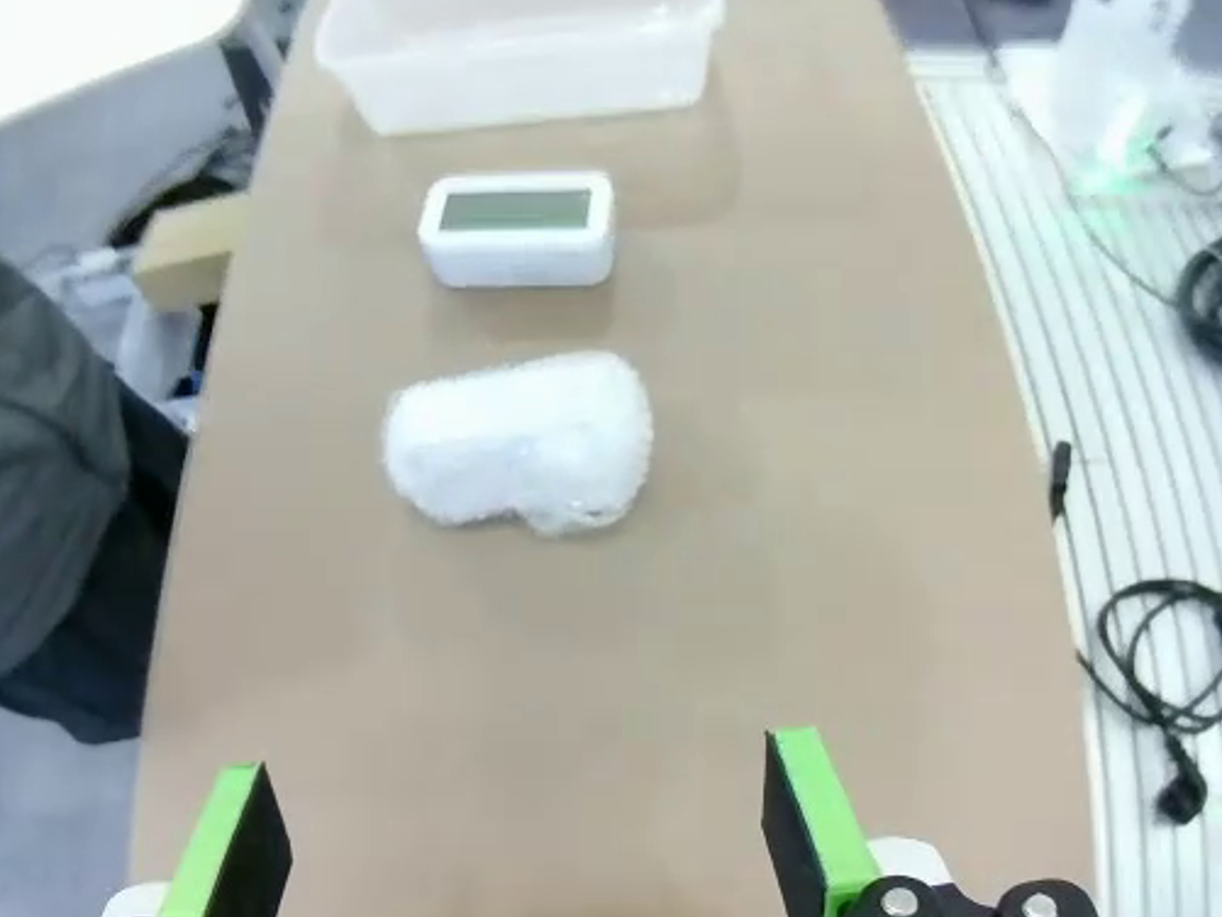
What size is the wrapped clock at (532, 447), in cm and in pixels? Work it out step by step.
Actual size ~ 15.5 cm
Endpoints: (386, 469), (651, 431)
Size in the image = sqrt((651 - 386)**2 + (469 - 431)**2) = 268 px
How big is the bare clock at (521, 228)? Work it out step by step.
Actual size ~ 13.8 cm
Endpoints: (420, 232), (613, 226)
Size in the image = sqrt((613 - 420)**2 + (232 - 226)**2) = 193 px
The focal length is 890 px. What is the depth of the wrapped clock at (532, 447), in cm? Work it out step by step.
Depth = focal length * actual size / size in the image = 890 * 15.5 / 268 = 51.5 cm
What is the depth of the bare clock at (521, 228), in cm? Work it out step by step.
Depth = focal length * actual size / size in the image = 890 * 13.8 / 193 = 63.6 cm
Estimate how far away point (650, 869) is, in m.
0.465
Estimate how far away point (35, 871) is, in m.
1.488
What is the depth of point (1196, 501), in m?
0.604
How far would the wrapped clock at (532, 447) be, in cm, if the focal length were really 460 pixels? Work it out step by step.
Depth = focal length * actual size / size in the image = 460 * 15.5 / 268 = 26.6 cm
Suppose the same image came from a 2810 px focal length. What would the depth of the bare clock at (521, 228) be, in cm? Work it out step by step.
Depth = focal length * actual size / size in the image = 2810 * 13.8 / 193 = 200.9 cm
